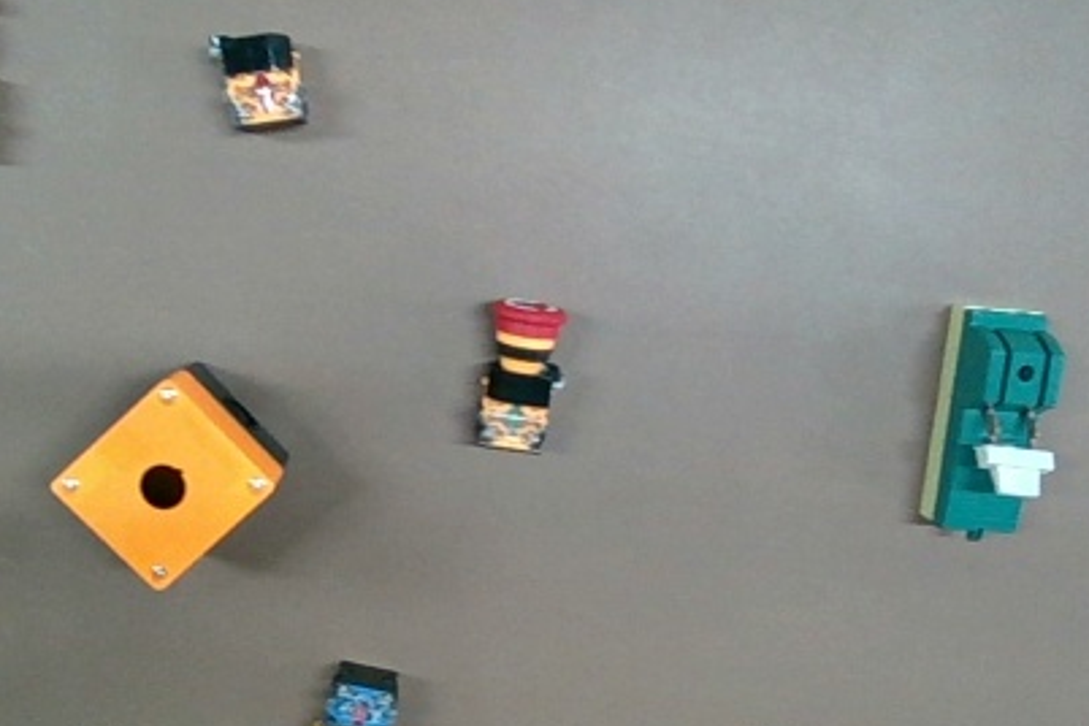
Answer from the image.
### So how long's the small green block-shaped load switch?
About 0.121 m.

### Tell me the distance from the camera to the small green block-shaped load switch.
About 0.533 m.

